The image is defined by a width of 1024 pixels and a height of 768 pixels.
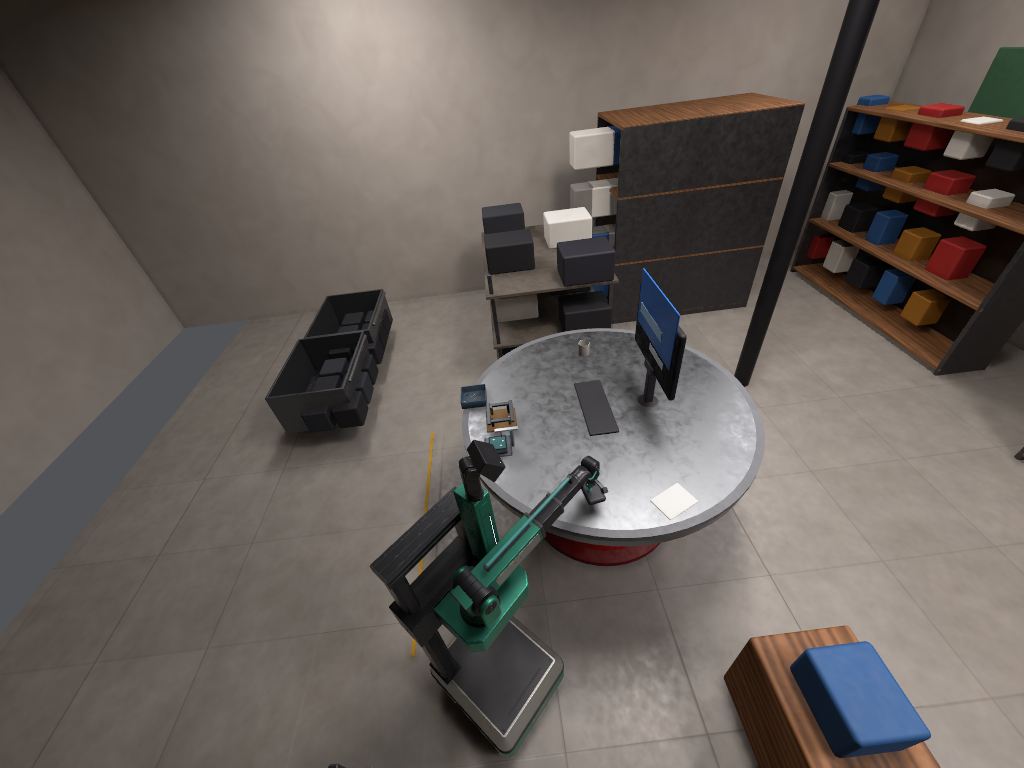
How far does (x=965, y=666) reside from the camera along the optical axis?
215.1 centimetres

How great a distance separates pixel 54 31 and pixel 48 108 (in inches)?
29.32

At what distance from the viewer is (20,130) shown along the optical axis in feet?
13.528

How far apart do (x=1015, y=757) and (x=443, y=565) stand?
2.712 meters

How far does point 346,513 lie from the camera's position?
324.5cm

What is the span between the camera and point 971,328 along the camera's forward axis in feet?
11.229

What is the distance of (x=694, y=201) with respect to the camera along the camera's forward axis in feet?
13.376

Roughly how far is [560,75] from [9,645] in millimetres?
6445

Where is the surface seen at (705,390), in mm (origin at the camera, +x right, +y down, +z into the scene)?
(1173, 39, 2544)

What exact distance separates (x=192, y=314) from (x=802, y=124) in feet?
26.624

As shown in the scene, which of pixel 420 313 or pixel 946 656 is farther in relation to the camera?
pixel 420 313

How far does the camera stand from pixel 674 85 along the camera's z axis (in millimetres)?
4558

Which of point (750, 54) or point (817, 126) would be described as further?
point (750, 54)

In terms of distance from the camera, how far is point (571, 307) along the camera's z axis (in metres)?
3.646

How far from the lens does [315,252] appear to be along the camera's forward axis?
17.656 feet

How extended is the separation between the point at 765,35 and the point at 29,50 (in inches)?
283.82

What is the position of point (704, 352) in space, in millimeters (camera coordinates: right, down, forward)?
(1986, -325, 4329)

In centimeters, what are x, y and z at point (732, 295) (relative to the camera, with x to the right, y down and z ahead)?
(251.3, -100.9, 478.3)

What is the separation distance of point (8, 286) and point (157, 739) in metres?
4.222

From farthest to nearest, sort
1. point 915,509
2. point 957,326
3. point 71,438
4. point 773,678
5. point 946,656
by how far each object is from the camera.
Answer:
point 71,438
point 957,326
point 915,509
point 946,656
point 773,678

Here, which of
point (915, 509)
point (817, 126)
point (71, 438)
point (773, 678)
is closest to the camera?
point (773, 678)

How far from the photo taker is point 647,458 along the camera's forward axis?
2.196 meters

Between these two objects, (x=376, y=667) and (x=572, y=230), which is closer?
(x=376, y=667)
